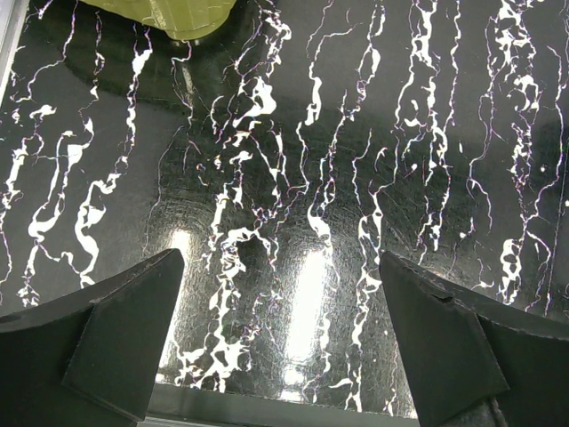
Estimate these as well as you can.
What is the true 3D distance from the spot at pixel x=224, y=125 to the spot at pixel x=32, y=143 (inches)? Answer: 7.0 in
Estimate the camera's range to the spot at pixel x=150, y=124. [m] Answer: 0.336 m
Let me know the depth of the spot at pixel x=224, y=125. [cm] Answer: 34.5 cm
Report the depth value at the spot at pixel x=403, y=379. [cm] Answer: 35.2 cm
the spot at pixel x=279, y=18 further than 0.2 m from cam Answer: yes
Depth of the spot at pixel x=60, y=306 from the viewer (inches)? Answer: 3.3 in
